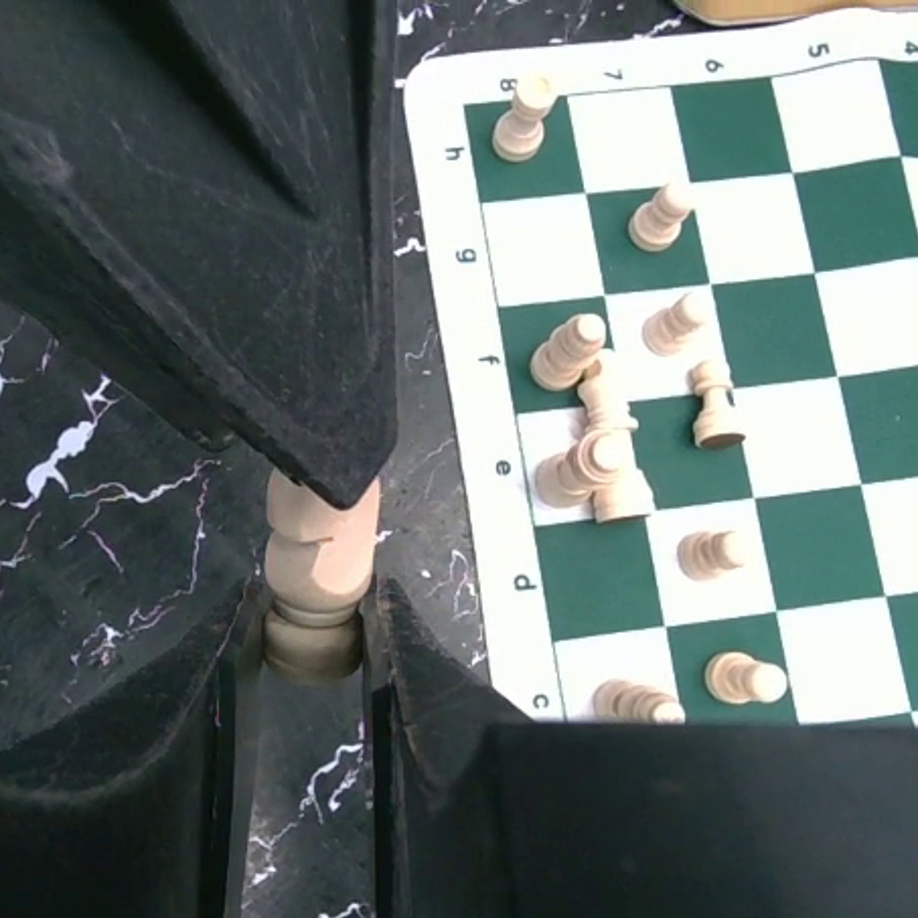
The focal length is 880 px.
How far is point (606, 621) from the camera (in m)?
0.28
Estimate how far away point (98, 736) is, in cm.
8.1
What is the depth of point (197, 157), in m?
0.09
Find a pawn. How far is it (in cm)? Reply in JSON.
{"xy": [663, 213], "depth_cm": 27.9}
